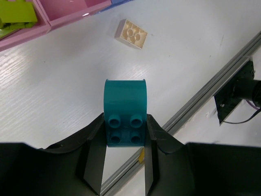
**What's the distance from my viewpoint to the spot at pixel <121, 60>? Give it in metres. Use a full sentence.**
The spot at pixel <121, 60> has a depth from the camera of 0.288 metres.

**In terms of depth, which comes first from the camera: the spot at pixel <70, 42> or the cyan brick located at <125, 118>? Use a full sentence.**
Comparing how far the spot at pixel <70, 42> and the cyan brick located at <125, 118> are from the camera, the nearer is the cyan brick located at <125, 118>.

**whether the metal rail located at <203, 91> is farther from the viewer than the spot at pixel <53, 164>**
yep

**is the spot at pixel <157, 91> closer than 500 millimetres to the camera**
yep

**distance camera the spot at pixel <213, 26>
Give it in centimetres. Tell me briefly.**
The depth of the spot at pixel <213, 26> is 38.7 centimetres.

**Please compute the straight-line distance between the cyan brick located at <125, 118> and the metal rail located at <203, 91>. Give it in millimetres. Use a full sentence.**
The distance separating the cyan brick located at <125, 118> and the metal rail located at <203, 91> is roughly 375 millimetres.

